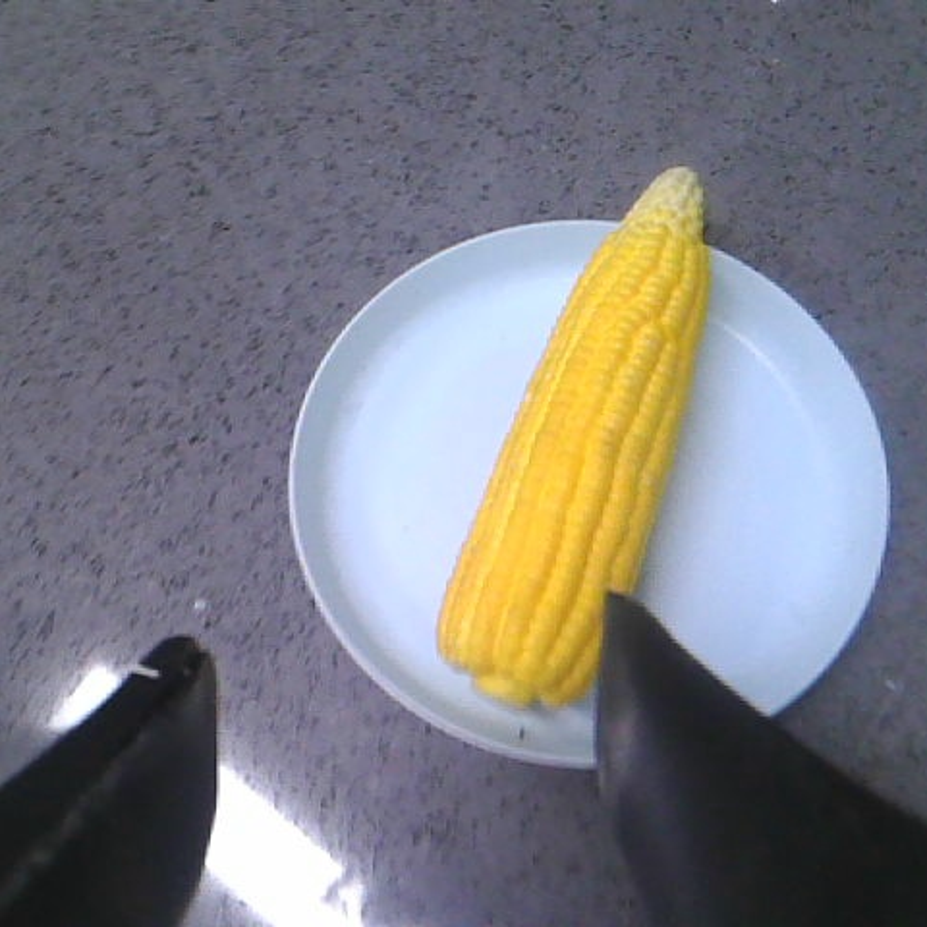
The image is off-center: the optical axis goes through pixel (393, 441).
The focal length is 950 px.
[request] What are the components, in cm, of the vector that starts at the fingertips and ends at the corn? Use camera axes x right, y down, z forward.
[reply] (4.6, -0.9, 15.7)
